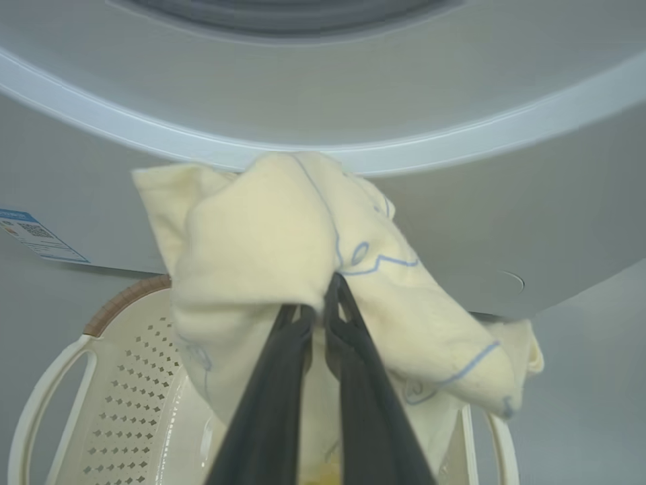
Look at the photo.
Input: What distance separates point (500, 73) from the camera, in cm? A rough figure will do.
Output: 16 centimeters
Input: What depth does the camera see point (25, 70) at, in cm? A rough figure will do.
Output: 18 centimeters
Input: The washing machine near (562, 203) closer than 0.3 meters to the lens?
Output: yes
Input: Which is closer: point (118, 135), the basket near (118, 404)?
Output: point (118, 135)
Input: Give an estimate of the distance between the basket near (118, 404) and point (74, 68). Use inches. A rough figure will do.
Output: 10 inches
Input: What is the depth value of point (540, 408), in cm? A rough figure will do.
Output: 37 centimeters
